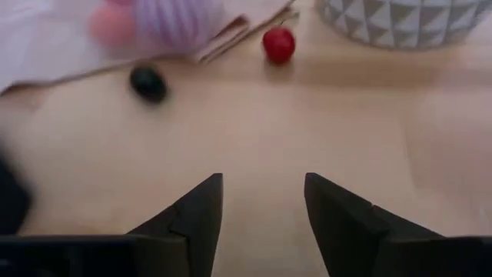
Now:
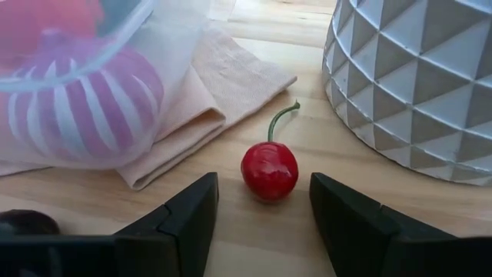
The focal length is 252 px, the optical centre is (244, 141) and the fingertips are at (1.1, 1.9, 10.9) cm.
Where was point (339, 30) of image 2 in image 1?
out of view
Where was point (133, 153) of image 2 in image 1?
[197, 43]
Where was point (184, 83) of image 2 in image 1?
[223, 3]
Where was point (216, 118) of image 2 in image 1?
[244, 23]
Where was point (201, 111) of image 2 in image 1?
[235, 19]
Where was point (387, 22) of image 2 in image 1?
out of view
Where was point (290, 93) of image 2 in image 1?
[292, 9]
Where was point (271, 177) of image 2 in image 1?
[278, 46]
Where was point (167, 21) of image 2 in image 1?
out of view
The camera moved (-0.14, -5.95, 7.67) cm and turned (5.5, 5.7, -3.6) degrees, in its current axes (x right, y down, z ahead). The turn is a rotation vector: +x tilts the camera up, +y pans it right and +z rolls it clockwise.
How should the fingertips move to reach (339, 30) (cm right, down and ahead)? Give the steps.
Match in image 1: out of view, so can't triangulate
Depth ~ 12.3 cm
Right of the camera = (x - centre x) * depth / focal length = (339 - 244) * 12.3 / 252 = 4.6 cm
Down from the camera = (y - centre y) * depth / focal length = (30 - 141) * 12.3 / 252 = -5.4 cm
Offset = (right, down, depth) - fingertips = (4.6, -5.4, 12.3) - (1.1, 1.9, 10.9) = (3.5, -7.3, 1.4) cm
Between the fingers? no
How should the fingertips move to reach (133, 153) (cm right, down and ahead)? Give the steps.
Match in image 1: (197, 43)
Lens distortion: small
With the camera's turn undone = (197, 43) rotated by (-5.5, -5.7, 3.6) degrees = (178, 65)
Disparity in y = 65 - 153 = -88 px
Pixels from centre = 65 - 141 = -76 px
Depth = (focal length * move down - pixels from centre * move ahead) / disparity = (252 * (-5.95) - (-76) * 7.67) / (-88) = (-1499.4 - (-582.92)) / (-88) = -916.48 / (-88) = 10.4 cm
Right of the camera = (x - centre x) * depth / focal length = (133 - 244) * 10.4 / 252 = -4.6 cm
Down from the camera = (y - centre y) * depth / focal length = (153 - 141) * 10.4 / 252 = 0.5 cm
Offset = (right, down, depth) - fingertips = (-4.6, 0.5, 10.4) - (1.1, 1.9, 10.9) = (-5.7, -1.4, -0.5) cm
Between the fingers? no
